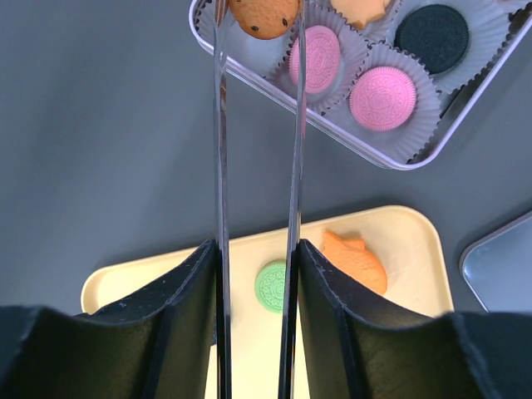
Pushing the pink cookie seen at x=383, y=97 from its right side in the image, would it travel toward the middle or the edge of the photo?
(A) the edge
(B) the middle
B
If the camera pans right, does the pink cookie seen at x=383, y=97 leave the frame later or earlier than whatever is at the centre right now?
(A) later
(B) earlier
A
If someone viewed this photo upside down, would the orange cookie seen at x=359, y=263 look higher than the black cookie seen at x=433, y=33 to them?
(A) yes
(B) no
A
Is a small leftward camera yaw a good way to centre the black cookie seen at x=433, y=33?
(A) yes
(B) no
B
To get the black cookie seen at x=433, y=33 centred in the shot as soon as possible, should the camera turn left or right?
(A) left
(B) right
B
